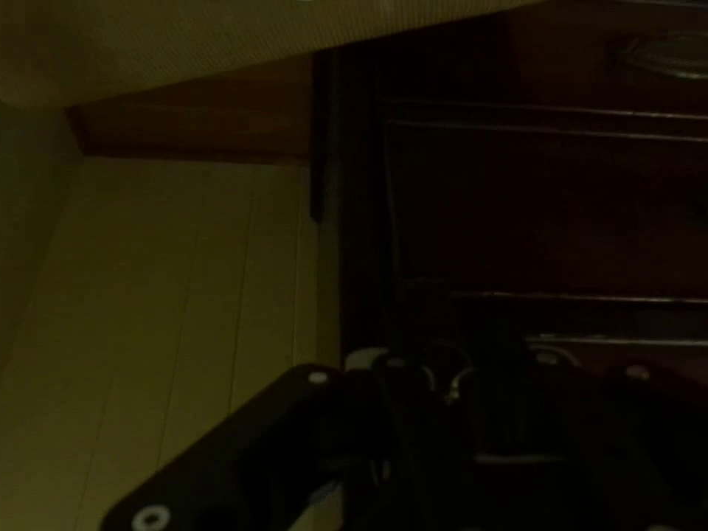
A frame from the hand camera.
How far does the spot at pixel (78, 101) sit from the spot at pixel (495, 141)?
A) 13.1 cm
B) 19.3 cm
C) 28.3 cm
Answer: C
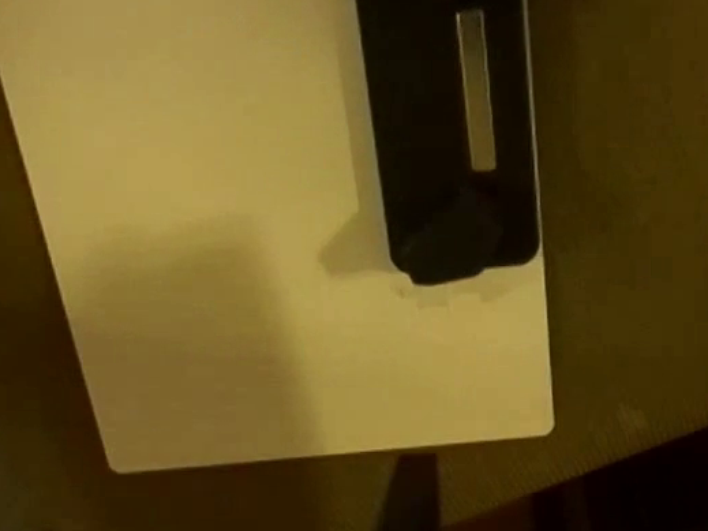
How far does the spot at pixel (302, 18) sit from the spot at pixel (583, 258)?
A) 14.6 cm
B) 23.6 cm
C) 9.0 cm
Answer: A
